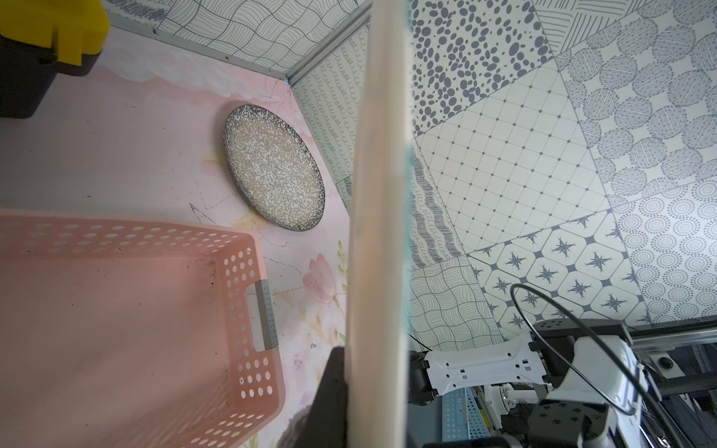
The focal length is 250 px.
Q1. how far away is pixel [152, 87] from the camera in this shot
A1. About 38.5 cm from the camera.

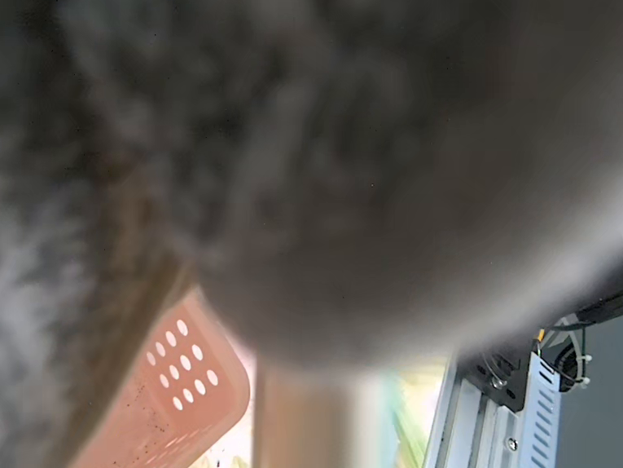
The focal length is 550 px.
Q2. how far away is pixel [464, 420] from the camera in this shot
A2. About 46.2 cm from the camera.

